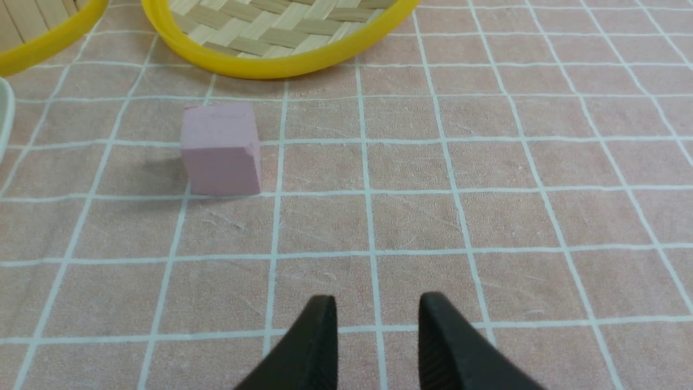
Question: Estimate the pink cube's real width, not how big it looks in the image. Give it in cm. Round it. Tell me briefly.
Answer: 4 cm

